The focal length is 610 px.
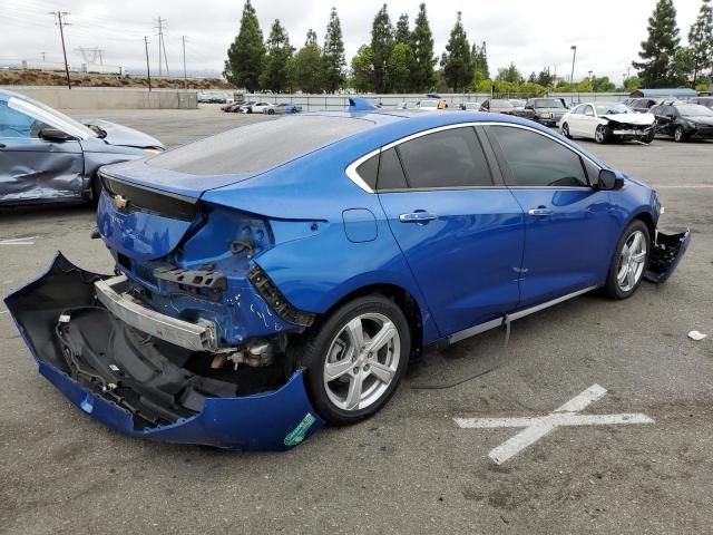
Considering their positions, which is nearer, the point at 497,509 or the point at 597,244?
the point at 497,509

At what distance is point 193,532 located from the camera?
2.44 m

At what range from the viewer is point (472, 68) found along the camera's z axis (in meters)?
76.4

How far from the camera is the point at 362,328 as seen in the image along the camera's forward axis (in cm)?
315

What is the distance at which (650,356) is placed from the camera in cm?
410

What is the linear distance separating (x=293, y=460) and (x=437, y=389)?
3.51 ft

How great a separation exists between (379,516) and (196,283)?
127 centimetres

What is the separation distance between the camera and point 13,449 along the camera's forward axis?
118 inches

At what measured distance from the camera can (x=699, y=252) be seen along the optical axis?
6.69 metres

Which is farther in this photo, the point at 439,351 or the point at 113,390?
the point at 439,351

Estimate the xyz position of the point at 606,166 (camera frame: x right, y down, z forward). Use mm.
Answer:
(1895, -764, 4648)

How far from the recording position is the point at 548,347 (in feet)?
13.9

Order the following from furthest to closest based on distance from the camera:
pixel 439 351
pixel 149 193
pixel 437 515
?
pixel 439 351 > pixel 149 193 > pixel 437 515

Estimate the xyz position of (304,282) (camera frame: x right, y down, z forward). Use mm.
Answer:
(-231, 67, 2732)

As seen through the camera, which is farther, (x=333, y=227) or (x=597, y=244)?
(x=597, y=244)

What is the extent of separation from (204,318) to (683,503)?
2.25 meters

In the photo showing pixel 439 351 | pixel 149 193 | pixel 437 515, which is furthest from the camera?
pixel 439 351

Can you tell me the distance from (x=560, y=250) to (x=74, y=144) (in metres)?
6.37

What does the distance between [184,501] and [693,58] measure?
8336 centimetres

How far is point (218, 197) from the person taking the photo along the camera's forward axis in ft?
8.93

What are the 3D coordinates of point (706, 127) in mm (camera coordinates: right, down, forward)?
(11938, -4764, 20906)

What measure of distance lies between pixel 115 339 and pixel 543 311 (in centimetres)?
317

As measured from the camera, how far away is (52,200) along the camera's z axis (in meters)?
7.84
